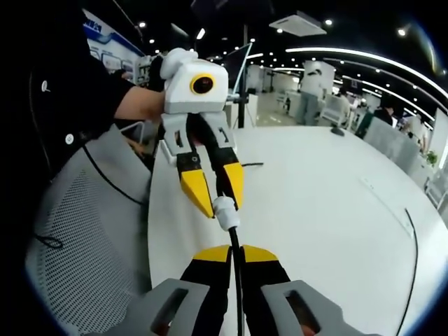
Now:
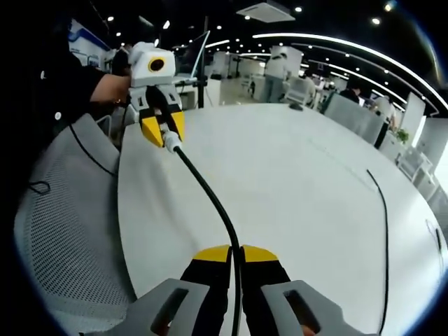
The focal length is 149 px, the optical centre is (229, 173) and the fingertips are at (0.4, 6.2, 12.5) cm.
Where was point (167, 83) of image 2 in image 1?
[216, 111]
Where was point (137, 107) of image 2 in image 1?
[174, 148]
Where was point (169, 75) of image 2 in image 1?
[220, 101]
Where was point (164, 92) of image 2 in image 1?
[211, 125]
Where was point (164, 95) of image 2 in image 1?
[212, 130]
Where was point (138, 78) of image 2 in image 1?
[176, 102]
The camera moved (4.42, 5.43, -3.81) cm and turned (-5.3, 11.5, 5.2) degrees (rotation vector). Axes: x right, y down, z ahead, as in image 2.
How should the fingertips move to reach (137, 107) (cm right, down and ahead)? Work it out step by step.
Same point in image 1: (174, 148)
Lens distortion: too large to triangulate
Estimated depth ≈ 17.0 cm
Right of the camera ≈ -13.4 cm
Down from the camera ≈ -9.7 cm
Offset = (right, down, depth) − fingertips = (-13.4, -9.7, 17.0) − (0.4, 6.2, 12.5) = (-13.8, -15.9, 4.5) cm
Would closing now pinch that exact spot? no
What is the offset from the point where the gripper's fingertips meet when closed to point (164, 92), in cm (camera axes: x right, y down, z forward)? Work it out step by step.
Same point in image 1: (211, 125)
Lens distortion: too large to triangulate
Estimated depth ≈ 20.3 cm
Right of the camera ≈ -10.9 cm
Down from the camera ≈ -13.5 cm
Offset = (right, down, depth) − fingertips = (-10.9, -13.5, 20.3) − (0.4, 6.2, 12.5) = (-11.3, -19.7, 7.8) cm
Would closing now pinch that exact spot? no
